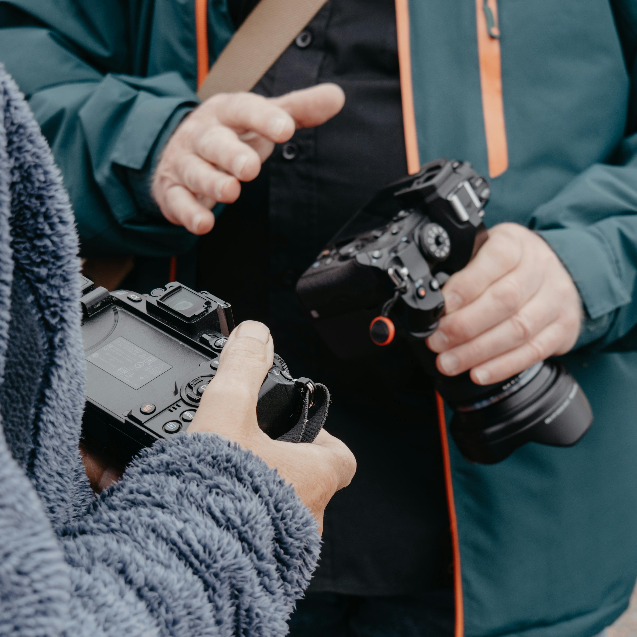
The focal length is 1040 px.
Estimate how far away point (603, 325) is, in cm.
68.2
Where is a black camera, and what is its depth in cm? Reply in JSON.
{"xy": [411, 307], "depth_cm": 63.5}
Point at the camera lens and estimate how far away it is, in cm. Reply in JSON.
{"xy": [517, 411], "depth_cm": 66.8}
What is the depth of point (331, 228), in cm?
73.4
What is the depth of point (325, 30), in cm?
72.7
